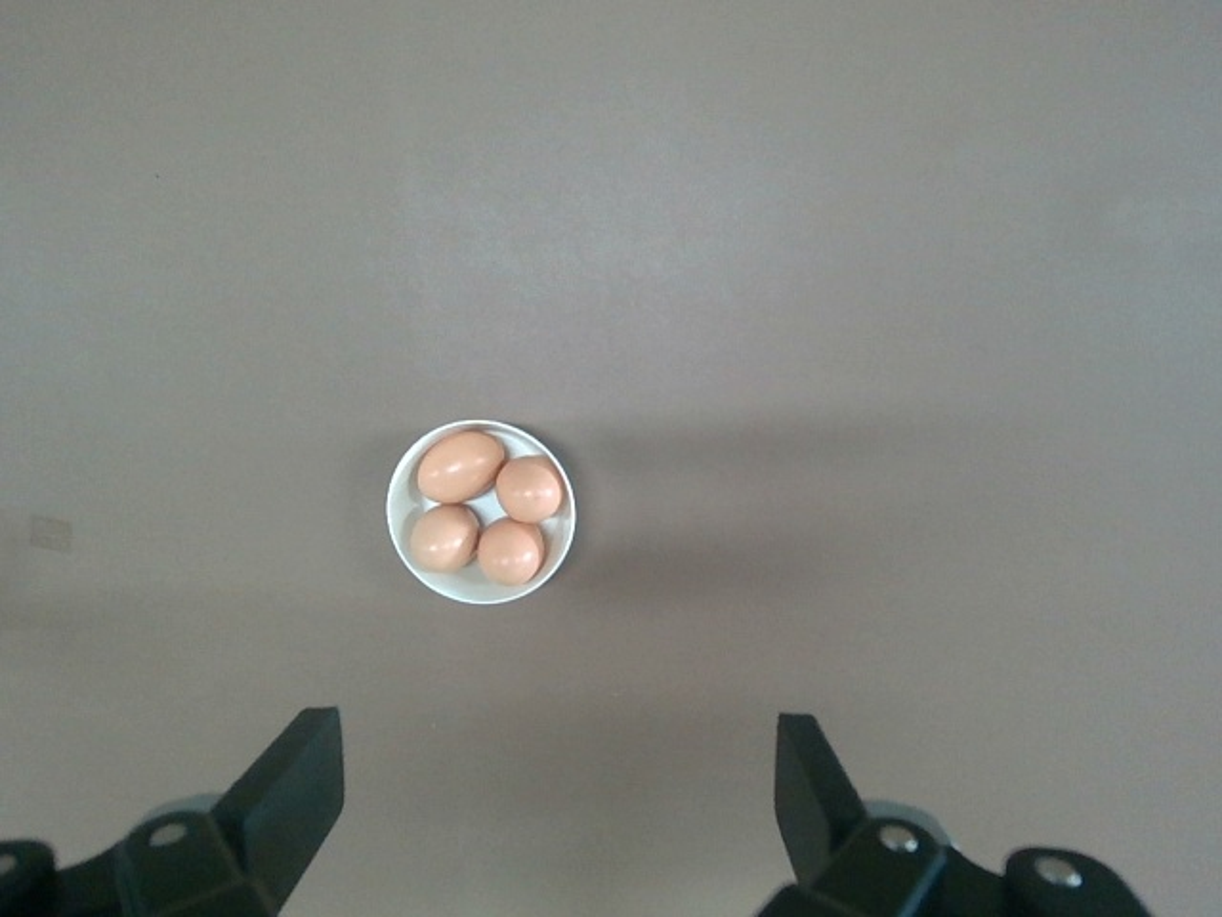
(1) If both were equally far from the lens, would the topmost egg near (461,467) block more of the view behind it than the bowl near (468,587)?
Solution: No
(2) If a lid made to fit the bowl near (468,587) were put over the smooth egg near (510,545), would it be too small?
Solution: No
